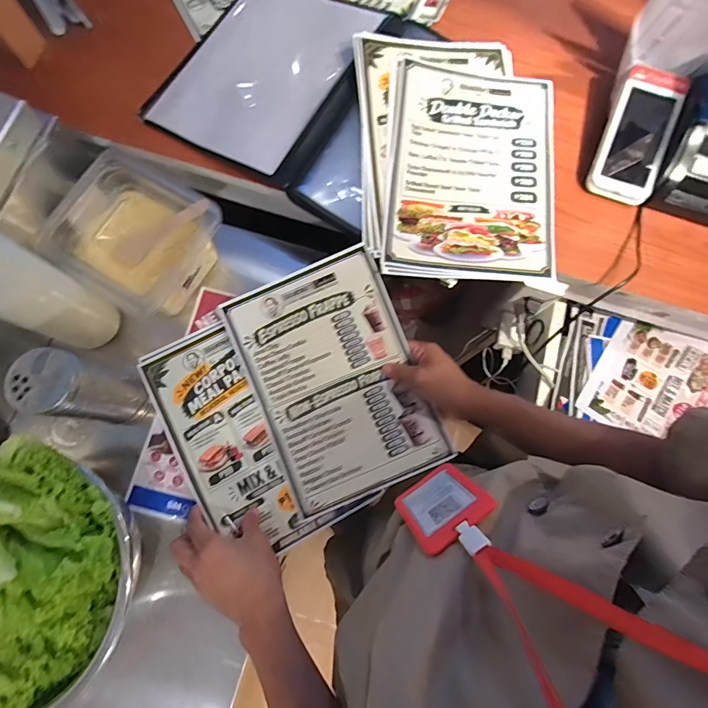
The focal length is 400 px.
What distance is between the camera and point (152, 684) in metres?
1.579

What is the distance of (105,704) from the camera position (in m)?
1.481

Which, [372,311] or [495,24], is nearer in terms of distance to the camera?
[372,311]

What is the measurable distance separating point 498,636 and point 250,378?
388 mm

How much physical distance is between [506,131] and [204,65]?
16.88 inches

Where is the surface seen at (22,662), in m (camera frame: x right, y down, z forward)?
(-0.304, 0.284, 0.369)

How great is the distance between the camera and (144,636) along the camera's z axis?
1.593m

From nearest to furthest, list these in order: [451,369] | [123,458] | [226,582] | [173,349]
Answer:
[226,582], [451,369], [173,349], [123,458]

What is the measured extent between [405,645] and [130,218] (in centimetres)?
54.7

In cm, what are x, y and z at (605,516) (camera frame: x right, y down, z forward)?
(16.7, 10.8, 26.6)

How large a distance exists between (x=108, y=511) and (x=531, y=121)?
681 mm

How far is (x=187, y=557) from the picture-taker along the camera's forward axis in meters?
0.424

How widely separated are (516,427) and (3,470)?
51.3 centimetres

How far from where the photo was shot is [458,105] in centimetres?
54.1

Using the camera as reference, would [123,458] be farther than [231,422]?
Yes

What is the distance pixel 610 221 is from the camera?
530 millimetres

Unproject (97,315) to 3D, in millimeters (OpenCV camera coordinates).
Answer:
(-319, -48, 499)

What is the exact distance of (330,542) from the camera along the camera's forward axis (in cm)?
55.7

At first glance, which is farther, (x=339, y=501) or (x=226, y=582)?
(x=339, y=501)

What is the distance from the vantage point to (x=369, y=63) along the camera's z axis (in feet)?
1.724

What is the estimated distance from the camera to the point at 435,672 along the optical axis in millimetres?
230

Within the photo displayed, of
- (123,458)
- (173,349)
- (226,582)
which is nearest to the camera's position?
(226,582)

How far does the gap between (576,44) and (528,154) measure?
0.772 ft
